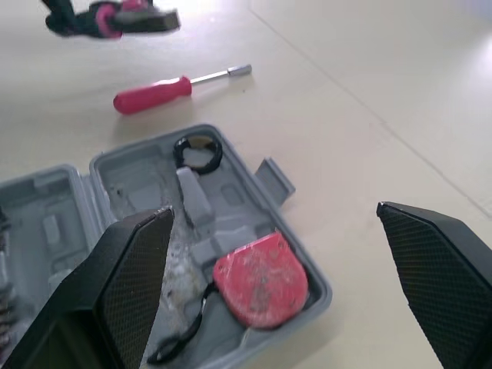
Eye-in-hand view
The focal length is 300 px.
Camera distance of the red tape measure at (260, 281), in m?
0.203 metres
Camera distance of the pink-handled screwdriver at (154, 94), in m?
0.333 metres
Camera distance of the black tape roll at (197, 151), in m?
0.289 metres
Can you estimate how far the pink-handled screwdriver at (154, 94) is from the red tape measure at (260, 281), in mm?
237 millimetres
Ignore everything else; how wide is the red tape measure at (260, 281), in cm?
5.8 centimetres
